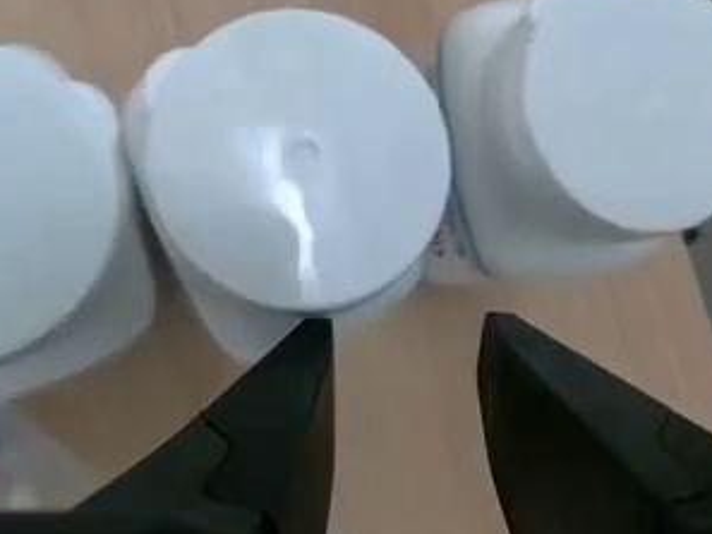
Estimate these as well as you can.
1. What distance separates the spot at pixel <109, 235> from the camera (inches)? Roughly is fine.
4 inches
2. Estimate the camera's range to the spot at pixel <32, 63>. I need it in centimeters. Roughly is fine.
9 centimeters
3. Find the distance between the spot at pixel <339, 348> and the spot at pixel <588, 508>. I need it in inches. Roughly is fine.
4 inches
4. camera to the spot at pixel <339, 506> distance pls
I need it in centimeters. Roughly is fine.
18 centimeters
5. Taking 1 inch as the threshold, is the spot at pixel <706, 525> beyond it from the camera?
yes
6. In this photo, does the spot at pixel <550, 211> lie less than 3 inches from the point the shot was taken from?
no
